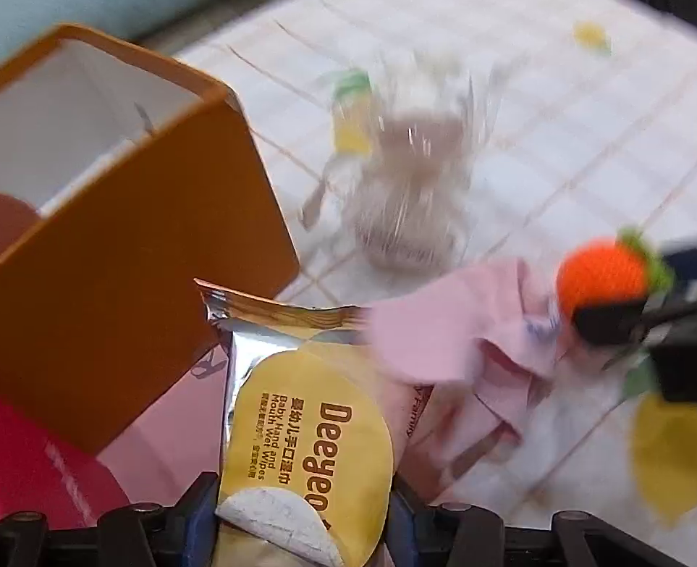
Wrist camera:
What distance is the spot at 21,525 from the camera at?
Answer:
7.8 centimetres
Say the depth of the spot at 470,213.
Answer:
27.4 centimetres
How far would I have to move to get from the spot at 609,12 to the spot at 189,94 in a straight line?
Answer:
37.9 centimetres
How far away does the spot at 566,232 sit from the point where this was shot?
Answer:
25.9 centimetres
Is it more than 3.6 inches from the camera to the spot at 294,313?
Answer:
yes
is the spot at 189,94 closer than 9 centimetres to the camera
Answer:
no
